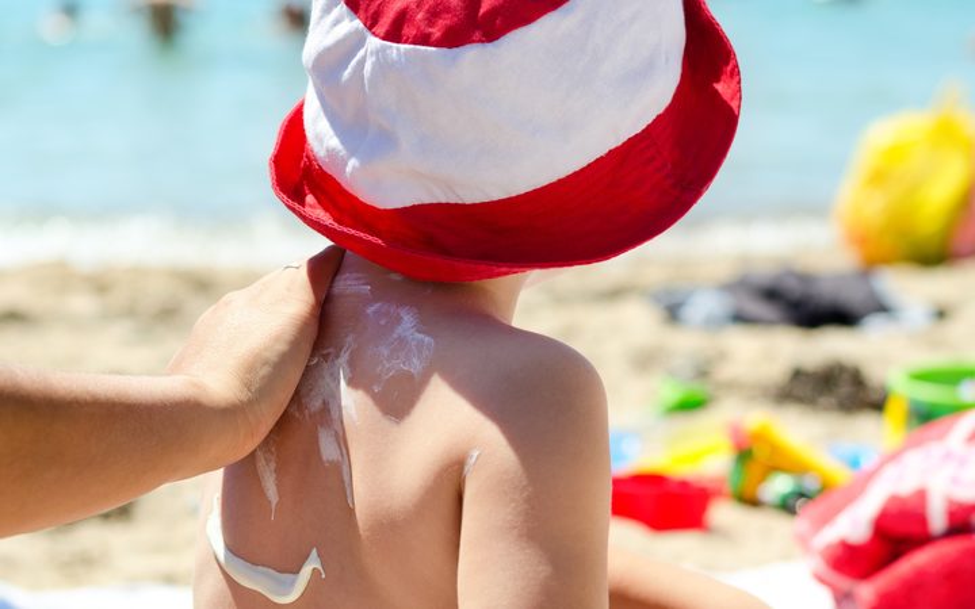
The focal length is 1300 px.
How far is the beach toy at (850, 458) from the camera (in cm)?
385.4
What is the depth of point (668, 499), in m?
3.50
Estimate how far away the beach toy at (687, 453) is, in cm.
384.6
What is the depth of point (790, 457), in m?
3.62
